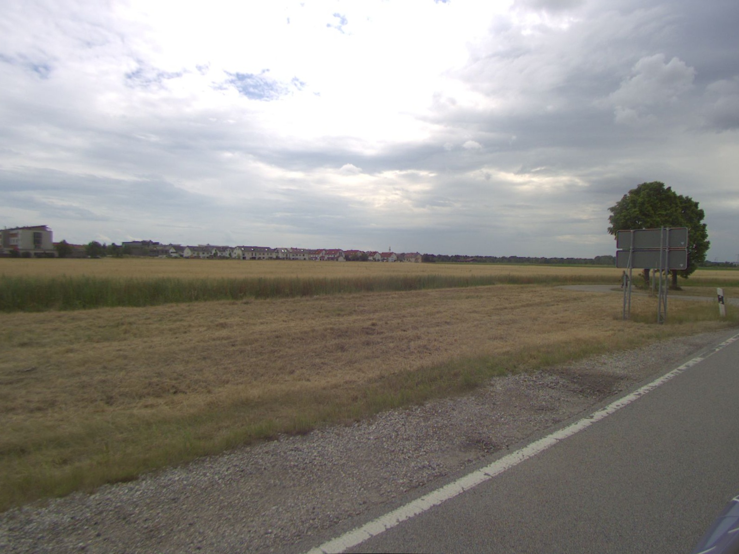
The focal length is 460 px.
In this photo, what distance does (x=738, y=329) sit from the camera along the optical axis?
37.1ft

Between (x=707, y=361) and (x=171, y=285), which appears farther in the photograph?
(x=171, y=285)

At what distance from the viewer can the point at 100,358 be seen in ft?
24.6

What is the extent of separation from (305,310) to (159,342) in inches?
242

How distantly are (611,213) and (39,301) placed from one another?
125 ft

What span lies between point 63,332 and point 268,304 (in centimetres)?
706

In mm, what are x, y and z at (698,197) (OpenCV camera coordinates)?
(29561, -6862, 40576)

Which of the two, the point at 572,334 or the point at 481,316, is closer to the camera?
the point at 572,334

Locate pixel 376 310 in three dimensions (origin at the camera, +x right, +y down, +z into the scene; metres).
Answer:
(0.25, 1.12, 15.98)

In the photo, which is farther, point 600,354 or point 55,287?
point 55,287

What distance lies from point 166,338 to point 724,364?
1023 centimetres

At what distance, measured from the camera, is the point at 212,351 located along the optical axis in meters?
8.31

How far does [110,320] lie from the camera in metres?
11.7

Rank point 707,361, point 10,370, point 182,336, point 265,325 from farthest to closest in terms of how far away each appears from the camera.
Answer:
point 265,325, point 182,336, point 707,361, point 10,370

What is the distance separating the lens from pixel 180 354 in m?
7.96

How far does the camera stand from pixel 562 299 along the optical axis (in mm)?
21570

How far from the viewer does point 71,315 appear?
1234cm

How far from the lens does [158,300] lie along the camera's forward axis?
16.6 meters

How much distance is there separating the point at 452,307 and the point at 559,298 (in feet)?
27.3

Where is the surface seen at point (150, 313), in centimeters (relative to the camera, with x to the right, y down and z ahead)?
(-618, 100, 1312)

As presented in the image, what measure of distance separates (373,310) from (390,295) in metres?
6.03

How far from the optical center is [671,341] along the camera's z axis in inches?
365

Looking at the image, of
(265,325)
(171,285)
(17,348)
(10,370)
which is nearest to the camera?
(10,370)
